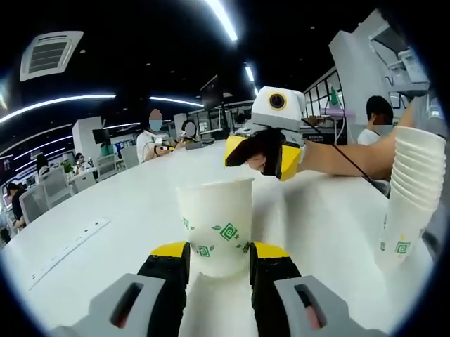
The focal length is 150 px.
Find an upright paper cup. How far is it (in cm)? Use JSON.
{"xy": [215, 223], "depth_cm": 10.4}
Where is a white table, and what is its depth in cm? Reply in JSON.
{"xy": [113, 210], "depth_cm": 29.2}
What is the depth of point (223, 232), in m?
0.106
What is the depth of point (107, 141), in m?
2.858
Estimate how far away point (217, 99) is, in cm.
159.5
